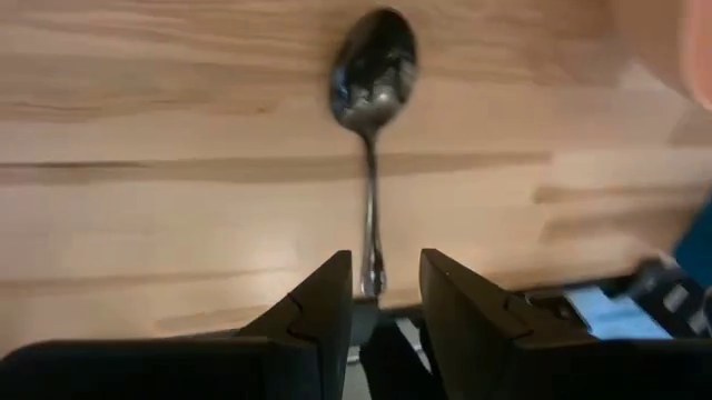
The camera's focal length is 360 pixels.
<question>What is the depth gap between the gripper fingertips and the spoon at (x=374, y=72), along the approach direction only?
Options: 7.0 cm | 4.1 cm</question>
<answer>7.0 cm</answer>
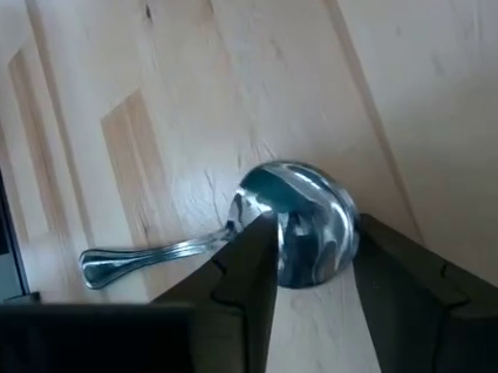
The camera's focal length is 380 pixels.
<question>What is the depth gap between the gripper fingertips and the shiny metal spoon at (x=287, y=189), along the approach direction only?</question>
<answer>0.5 cm.</answer>
